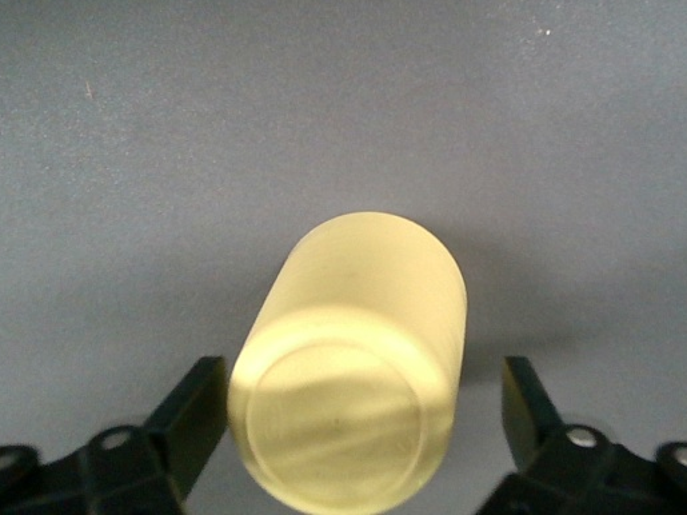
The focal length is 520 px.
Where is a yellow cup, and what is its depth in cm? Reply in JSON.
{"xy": [340, 400], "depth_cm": 12.4}
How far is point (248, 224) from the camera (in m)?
0.205
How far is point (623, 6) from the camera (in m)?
0.192
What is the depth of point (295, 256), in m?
0.183
